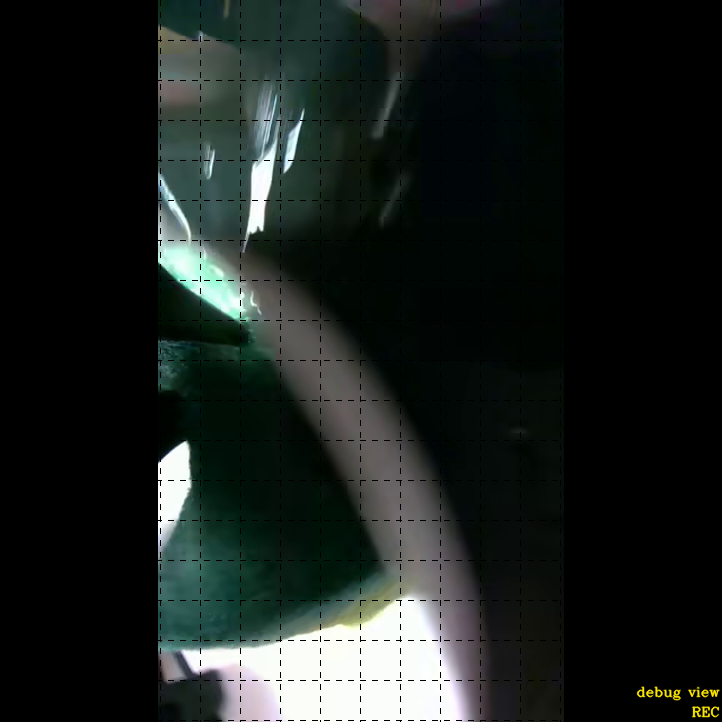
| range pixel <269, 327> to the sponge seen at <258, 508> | 5 centimetres. |
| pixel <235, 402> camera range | 9 centimetres. |
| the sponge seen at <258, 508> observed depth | 10 centimetres. |
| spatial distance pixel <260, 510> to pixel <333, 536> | 2 centimetres. |
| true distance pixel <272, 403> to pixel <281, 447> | 1 centimetre. |
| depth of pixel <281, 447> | 10 centimetres. |
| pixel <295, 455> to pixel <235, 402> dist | 2 centimetres. |
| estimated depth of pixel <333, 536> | 10 centimetres. |
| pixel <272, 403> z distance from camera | 10 centimetres. |
